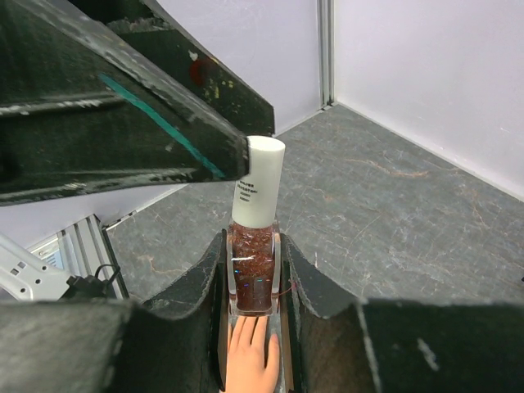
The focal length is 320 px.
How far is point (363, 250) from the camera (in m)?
0.582
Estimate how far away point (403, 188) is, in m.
0.665
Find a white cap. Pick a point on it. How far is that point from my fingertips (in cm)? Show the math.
Where the fingertips would meet: pixel (256, 241), depth ≈ 14.9 cm
White cap: pixel (255, 196), depth ≈ 11.0 cm
Forward = object depth - fingertip depth = 11.0 - 14.9 = -3.9 cm
Right of the fingertips ≈ 0.0 cm
Down from the fingertips ≈ -2.1 cm
Total distance = √(forward² + right² + down²) = √((-3.9)² + 0.0² + (-2.1)²) = 4.4 cm
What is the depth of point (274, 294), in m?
0.119
